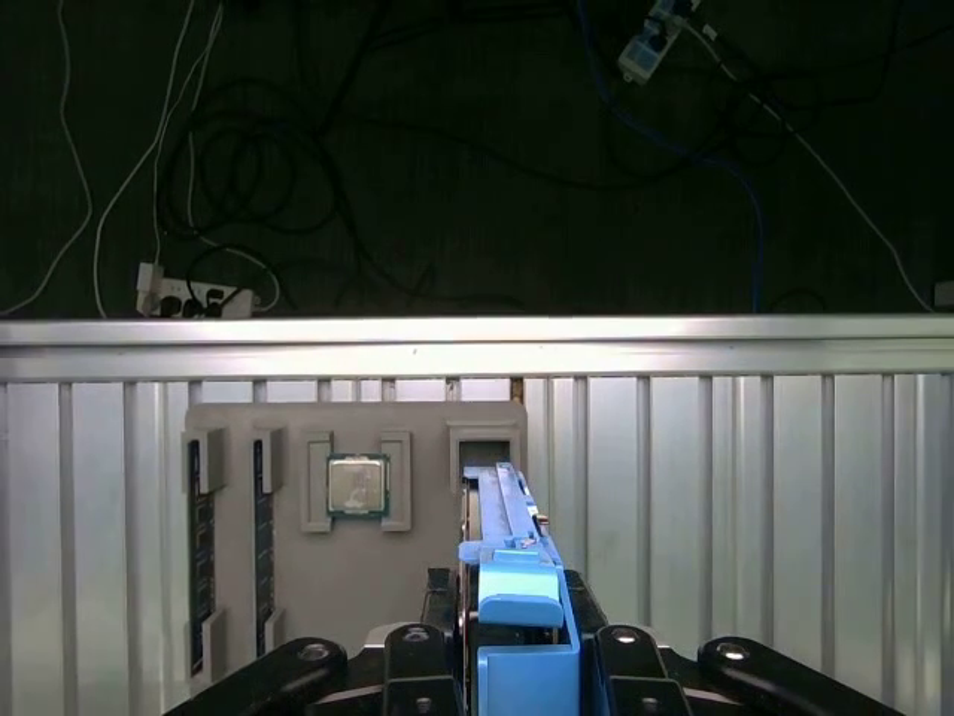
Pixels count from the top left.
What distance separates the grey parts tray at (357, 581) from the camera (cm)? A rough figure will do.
35 centimeters
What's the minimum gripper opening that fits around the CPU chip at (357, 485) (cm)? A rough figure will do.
4 centimeters
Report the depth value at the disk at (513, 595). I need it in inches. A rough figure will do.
5 inches
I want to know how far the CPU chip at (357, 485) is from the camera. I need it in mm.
341 millimeters
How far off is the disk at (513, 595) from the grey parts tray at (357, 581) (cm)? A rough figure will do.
26 centimeters
